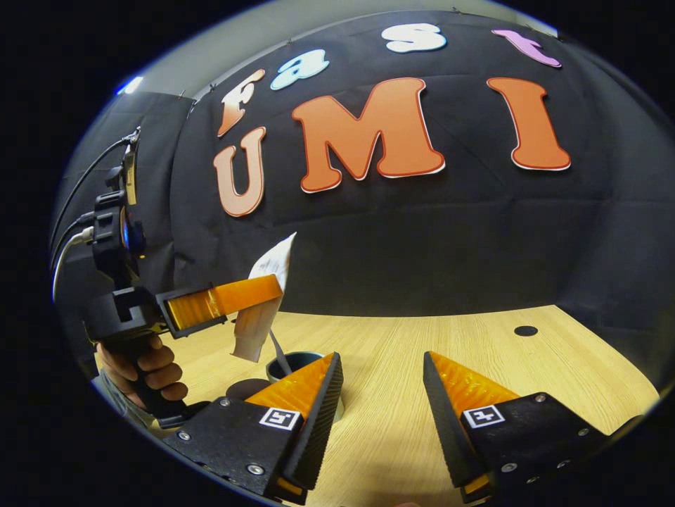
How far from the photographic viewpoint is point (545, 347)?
0.212m

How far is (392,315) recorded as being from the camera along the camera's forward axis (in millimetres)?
560

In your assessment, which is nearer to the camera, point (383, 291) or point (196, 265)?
point (383, 291)

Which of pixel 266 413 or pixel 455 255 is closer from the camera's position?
pixel 266 413

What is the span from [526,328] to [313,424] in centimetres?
44.0

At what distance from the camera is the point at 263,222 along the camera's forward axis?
665 mm

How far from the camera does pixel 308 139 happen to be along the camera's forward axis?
0.518 meters

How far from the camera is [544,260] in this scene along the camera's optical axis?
13.27 inches

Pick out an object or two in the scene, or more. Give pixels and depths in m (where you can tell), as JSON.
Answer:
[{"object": "table", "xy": [420, 352]}, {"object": "coaster", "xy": [247, 387], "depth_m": 0.280}, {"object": "toothbrush", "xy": [279, 352]}, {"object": "toothpaste", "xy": [266, 308]}]

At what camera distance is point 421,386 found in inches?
9.62

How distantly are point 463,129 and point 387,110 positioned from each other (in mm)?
175

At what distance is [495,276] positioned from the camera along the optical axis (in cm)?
40.9

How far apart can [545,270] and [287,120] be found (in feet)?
2.623

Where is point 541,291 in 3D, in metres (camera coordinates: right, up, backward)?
(0.460, -0.099, -0.354)

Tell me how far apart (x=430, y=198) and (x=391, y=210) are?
0.093 meters

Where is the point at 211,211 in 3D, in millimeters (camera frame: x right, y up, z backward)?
(-511, 189, -790)

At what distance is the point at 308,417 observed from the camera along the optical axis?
0.236 feet

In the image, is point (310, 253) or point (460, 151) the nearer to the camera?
point (460, 151)
